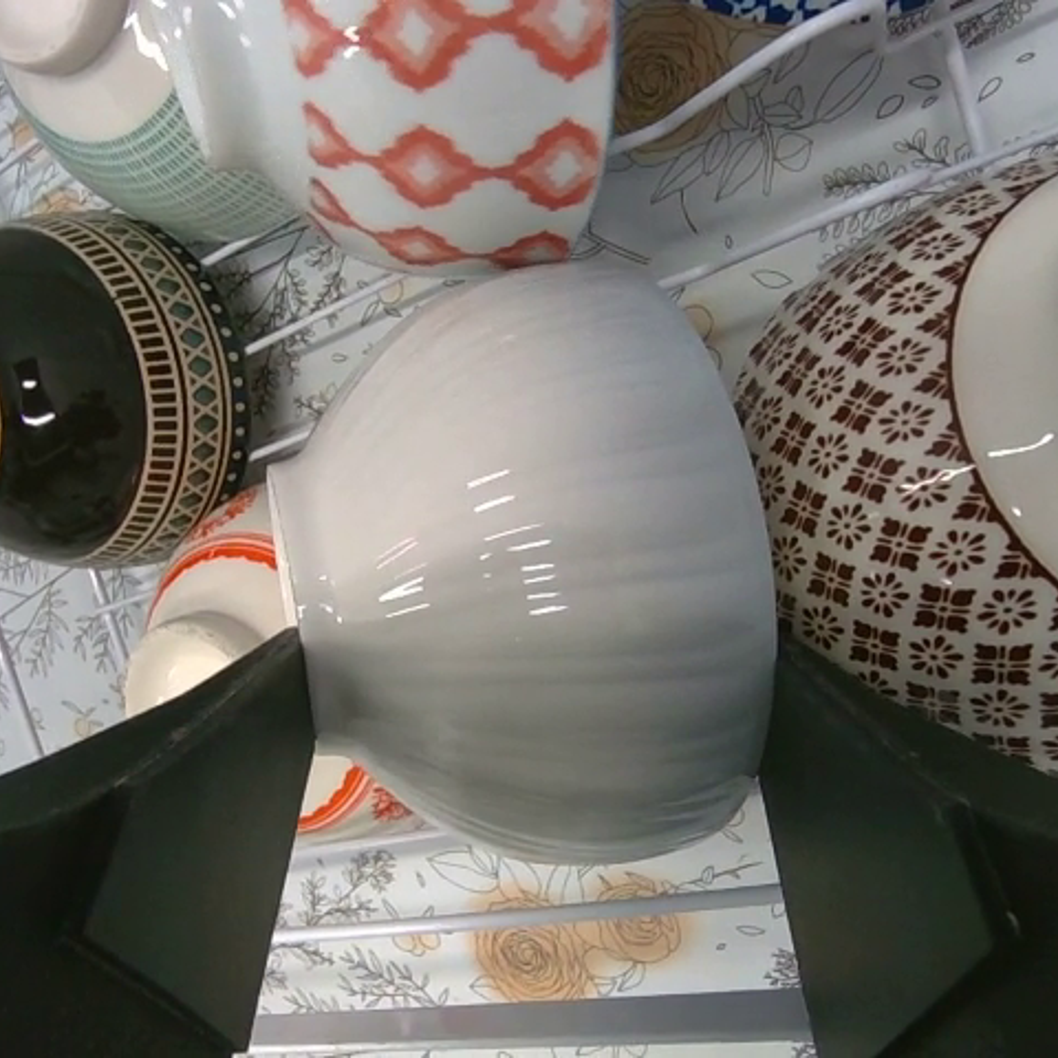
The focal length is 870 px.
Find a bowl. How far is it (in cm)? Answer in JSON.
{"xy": [56, 373], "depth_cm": 22.1}
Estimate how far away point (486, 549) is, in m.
0.120
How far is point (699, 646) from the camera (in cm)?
11.9
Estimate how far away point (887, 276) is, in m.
0.128
